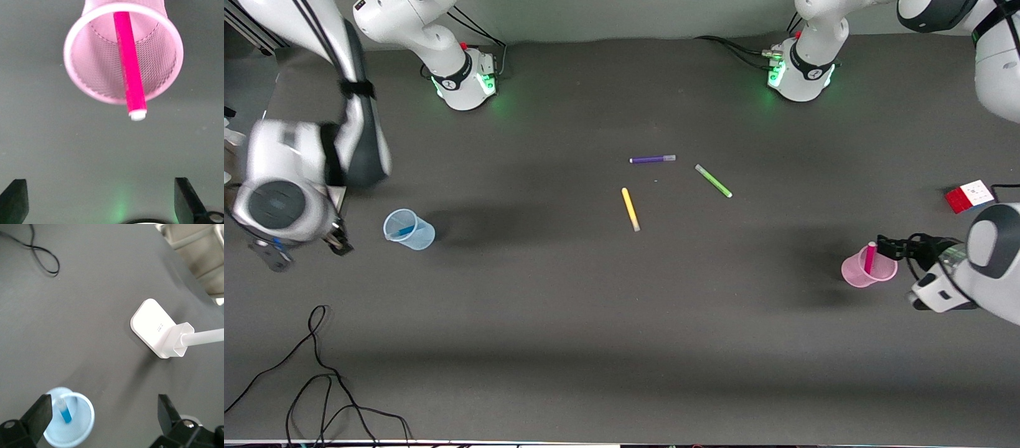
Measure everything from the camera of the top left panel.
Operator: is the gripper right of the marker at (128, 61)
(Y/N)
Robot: N
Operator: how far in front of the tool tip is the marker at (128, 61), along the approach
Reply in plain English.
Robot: Measured along the approach axis, the fingertips are short of the marker at (128, 61) by 0.050 m.
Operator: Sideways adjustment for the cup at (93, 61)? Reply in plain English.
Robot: With respect to the gripper tips, the lateral displacement of the cup at (93, 61) is 0.013 m to the left.
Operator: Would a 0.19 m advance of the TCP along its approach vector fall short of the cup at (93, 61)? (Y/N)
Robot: N
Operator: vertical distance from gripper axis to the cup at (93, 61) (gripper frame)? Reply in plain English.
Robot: In the wrist view, the vertical jog that puts the tool tip in line with the cup at (93, 61) is 0.091 m up.
